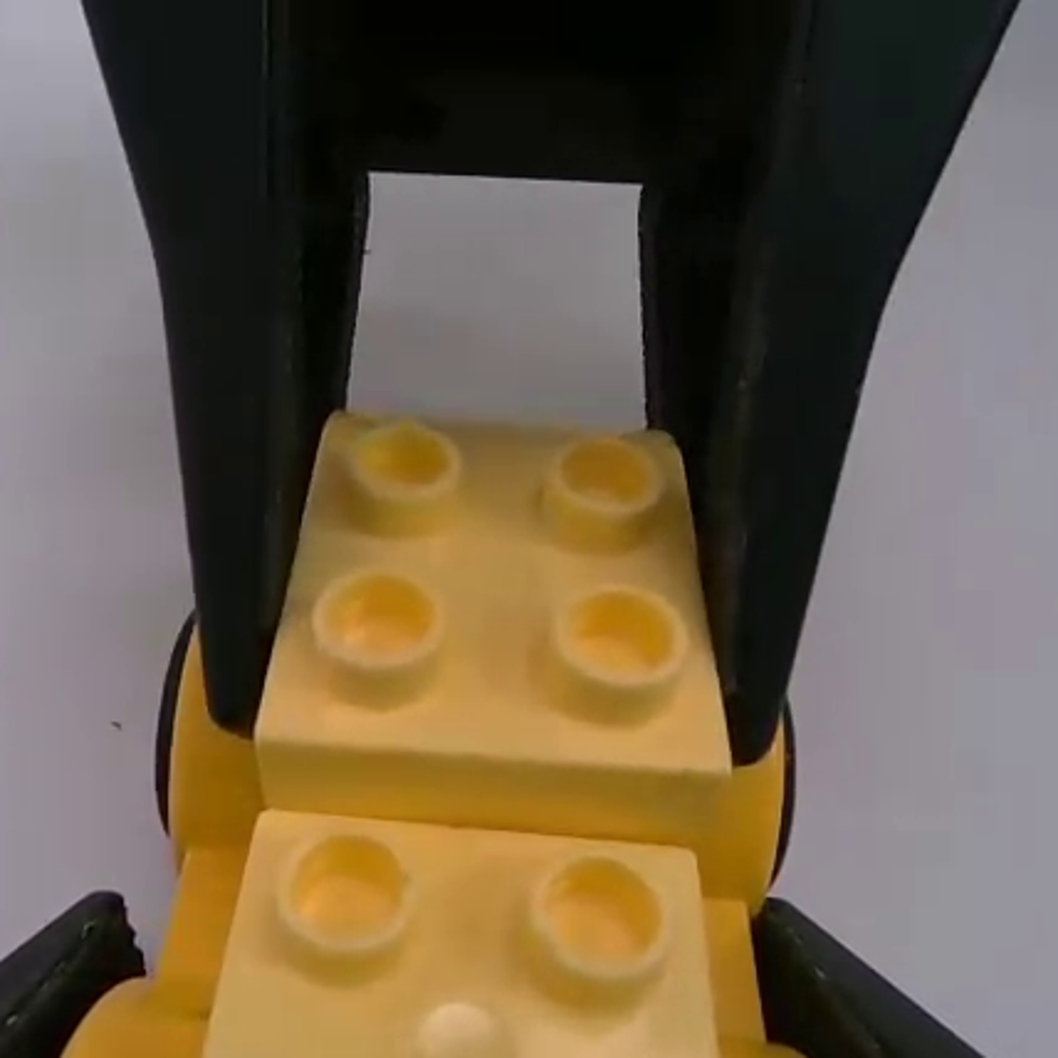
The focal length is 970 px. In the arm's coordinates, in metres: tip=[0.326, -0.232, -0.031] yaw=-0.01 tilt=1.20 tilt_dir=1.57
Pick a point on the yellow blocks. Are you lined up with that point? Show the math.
Yellow blocks: at (500, 695)
Where the gripper would land, going straight down: (426, 952)
Offset right in the picture ≈ 0.007 m
Offset up in the picture ≈ 0.004 m
Picture right, in the arm's axes = (cos(yaw), sin(yaw)) = (cos(-0.01), sin(-0.01)) = (1.000, -0.010)
Picture up, in the arm's axes = (-sin(yaw), cos(yaw)) = (0.010, 1.000)
Move = offset right × picture right + offset up × picture up = 0.007 × (1.000, -0.010) + 0.004 × (0.010, 1.000) = (0.007, 0.004) m
New position = tip + move = (0.326, -0.232) + (0.007, 0.004) = (0.333, -0.228) m
Length of the move = √(0.007² + 0.004²) = 0.008 m
Lined up (within 0.02 m)? 0.008 < 0.02, so yes
